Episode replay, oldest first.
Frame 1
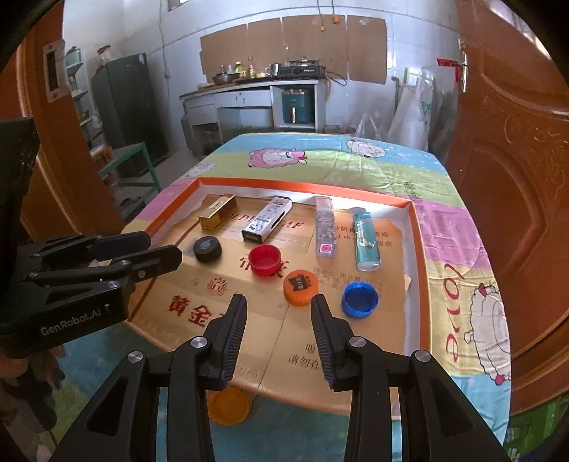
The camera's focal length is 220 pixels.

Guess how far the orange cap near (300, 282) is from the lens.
Maybe 18.0 centimeters.
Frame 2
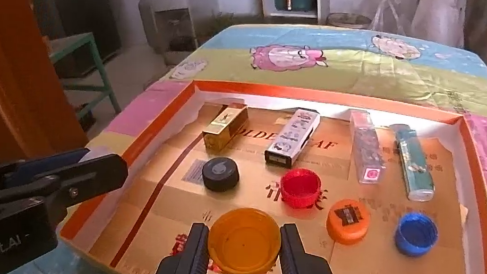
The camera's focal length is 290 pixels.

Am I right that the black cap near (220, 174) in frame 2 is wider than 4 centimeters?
nope
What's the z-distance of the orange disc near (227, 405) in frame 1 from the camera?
It's 12.1 centimeters away.
